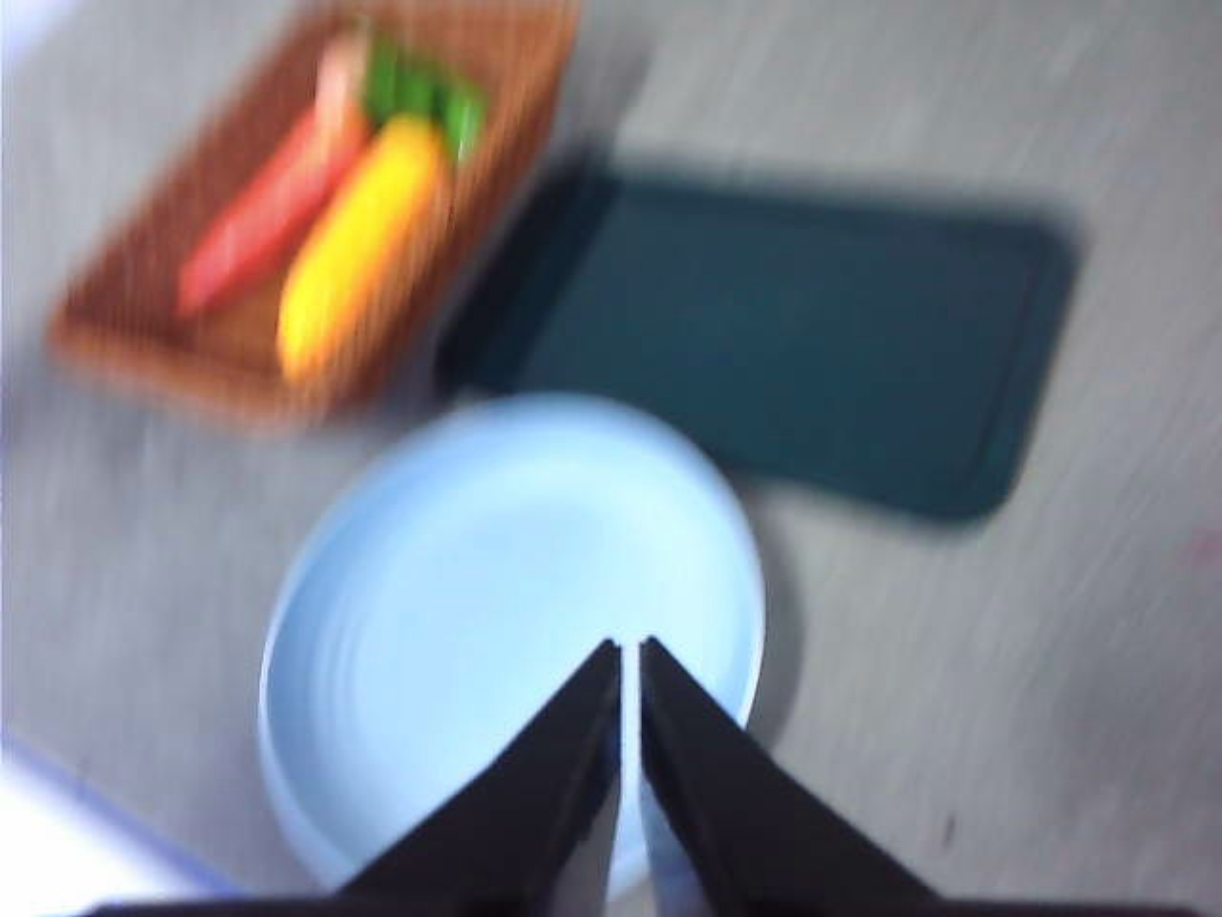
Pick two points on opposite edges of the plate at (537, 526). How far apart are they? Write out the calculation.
Real size ≈ 20.5 cm
Edge pixels: (260, 703), (739, 512)
Apparent size = sqrt((739 - 260)^2 + (703 - 512)^2) = 516 px
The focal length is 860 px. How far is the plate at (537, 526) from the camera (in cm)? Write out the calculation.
Distance = focal length * real size / apparent size = 860 * 20.5 / 516 = 34.2 cm
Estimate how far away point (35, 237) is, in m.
0.580
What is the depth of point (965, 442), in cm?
33.5
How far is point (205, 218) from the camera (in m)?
0.478
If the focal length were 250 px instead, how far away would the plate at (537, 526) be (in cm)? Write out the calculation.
Distance = focal length * real size / apparent size = 250 * 20.5 / 516 = 9.9 cm
